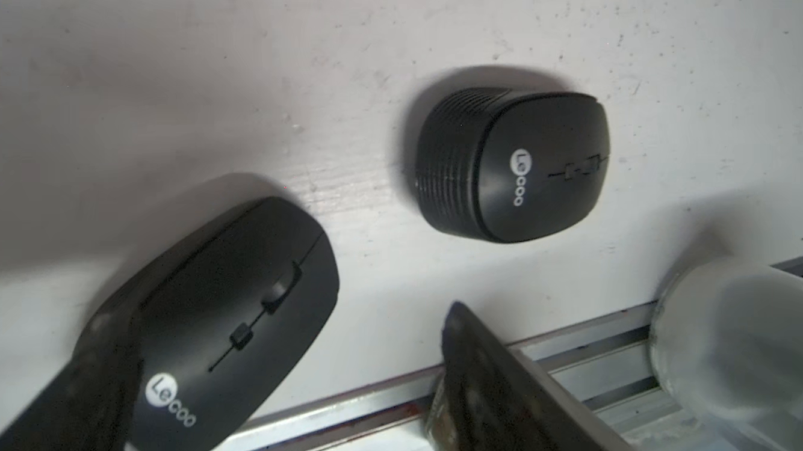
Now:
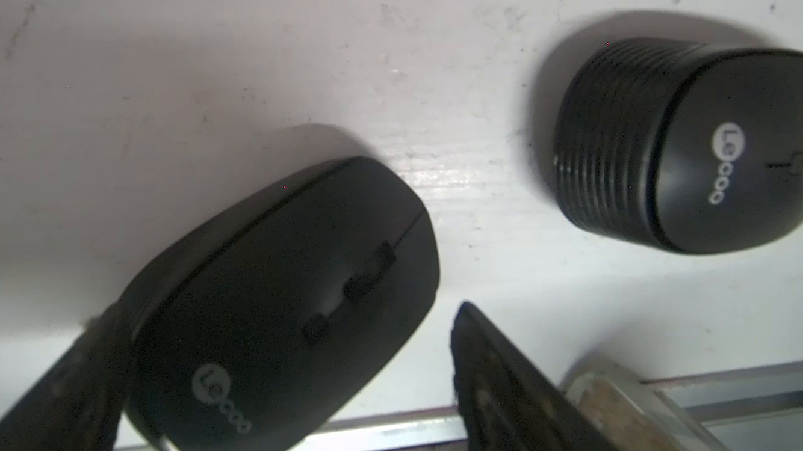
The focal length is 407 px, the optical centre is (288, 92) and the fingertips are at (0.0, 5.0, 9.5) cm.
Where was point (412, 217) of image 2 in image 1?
[314, 238]
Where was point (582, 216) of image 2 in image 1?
[438, 223]
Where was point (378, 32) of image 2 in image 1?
[280, 98]
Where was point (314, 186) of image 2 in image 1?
[236, 223]
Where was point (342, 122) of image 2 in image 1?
[258, 169]
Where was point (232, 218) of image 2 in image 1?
[175, 254]
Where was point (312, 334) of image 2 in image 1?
[239, 341]
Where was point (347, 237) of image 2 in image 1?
[263, 261]
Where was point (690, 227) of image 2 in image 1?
[506, 224]
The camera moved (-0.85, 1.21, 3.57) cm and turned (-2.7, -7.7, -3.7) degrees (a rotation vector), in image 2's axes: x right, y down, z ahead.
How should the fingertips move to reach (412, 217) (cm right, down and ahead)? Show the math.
Match in image 1: (314, 238)
Lens distortion: small
Corrected for the turn = (314, 238) rotated by (2.7, 7.7, 3.7) degrees = (360, 222)
Disparity in x = 360 - 412 = -52 px
Pixels from centre = 360 - 288 = 72 px
Depth = (focal length * move right - pixels from centre * move ahead) / disparity = (407 * (-0.85) - 72 * 3.57) / (-52) = (-345.95 - 257.04) / (-52) = -602.99 / (-52) = 11.6 cm
Right of the camera: about 3.6 cm
Down from the camera: about 3.4 cm
From the fingertips = (right, down, depth) - fingertips = (3.6, 3.4, 11.6) - (0.0, 5.0, 9.5) = (3.6, -1.6, 2.1) cm
Would the fingertips close on that exact spot? no
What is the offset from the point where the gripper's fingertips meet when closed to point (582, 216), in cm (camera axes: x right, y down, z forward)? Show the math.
Match in image 1: (438, 223)
Lens distortion: small
Corrected for the turn = (438, 223) rotated by (2.7, 7.7, 3.7) degrees = (492, 221)
Disparity in x = 492 - 582 = -90 px
Pixels from centre = 492 - 288 = 204 px
Depth = (focal length * move right - pixels from centre * move ahead) / disparity = (407 * (-0.85) - 204 * 3.57) / (-90) = (-345.95 - 728.28) / (-90) = -1074.23 / (-90) = 11.9 cm
Right of the camera: about 8.6 cm
Down from the camera: about 3.4 cm
From the fingertips = (right, down, depth) - fingertips = (8.6, 3.4, 11.9) - (0.0, 5.0, 9.5) = (8.6, -1.6, 2.4) cm
Would the fingertips close on that exact spot? no
